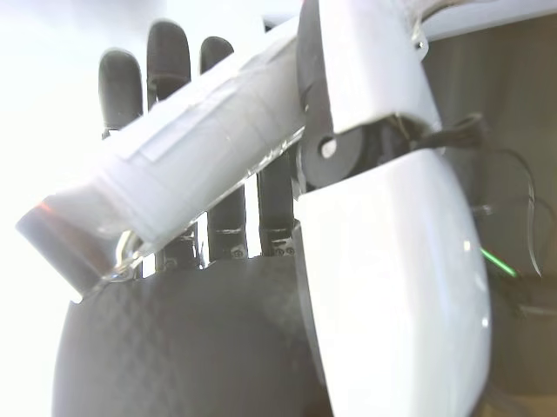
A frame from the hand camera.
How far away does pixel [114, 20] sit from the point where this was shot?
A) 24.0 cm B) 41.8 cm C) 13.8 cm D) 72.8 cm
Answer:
A
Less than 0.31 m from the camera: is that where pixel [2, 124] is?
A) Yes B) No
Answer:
A
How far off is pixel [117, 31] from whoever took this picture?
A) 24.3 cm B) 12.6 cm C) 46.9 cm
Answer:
A
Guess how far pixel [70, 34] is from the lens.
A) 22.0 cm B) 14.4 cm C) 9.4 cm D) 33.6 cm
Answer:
A
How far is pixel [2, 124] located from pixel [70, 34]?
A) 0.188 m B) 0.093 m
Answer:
B
